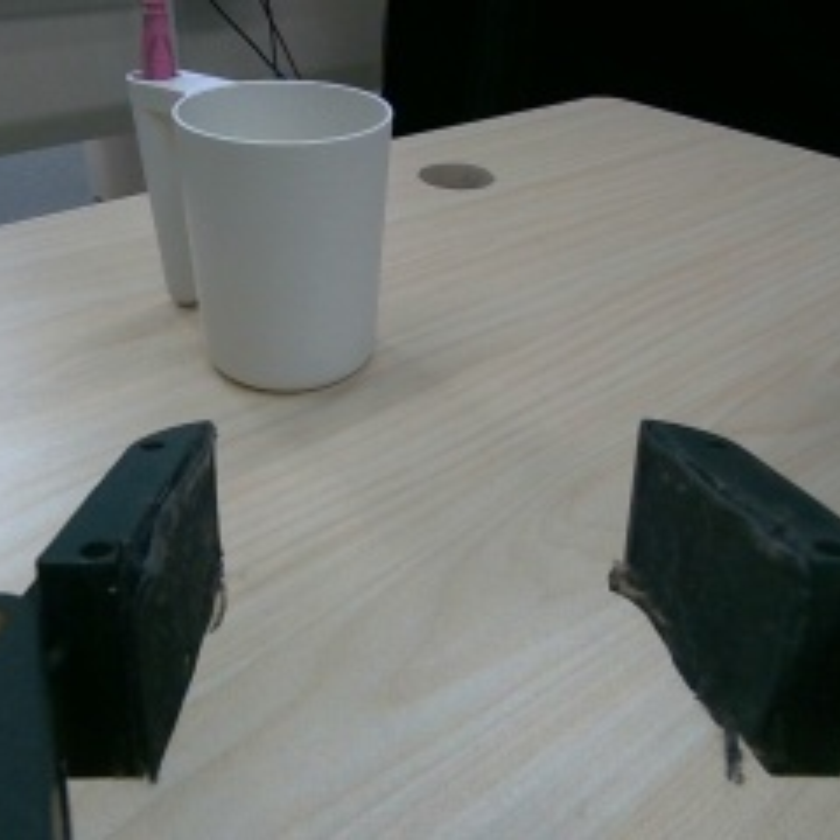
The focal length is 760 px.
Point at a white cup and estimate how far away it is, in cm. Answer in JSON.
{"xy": [285, 225], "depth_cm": 24.5}
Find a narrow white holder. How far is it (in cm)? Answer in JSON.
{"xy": [159, 173], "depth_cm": 30.3}
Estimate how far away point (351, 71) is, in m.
1.810
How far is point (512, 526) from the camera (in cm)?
23.7
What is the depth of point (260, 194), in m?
0.238
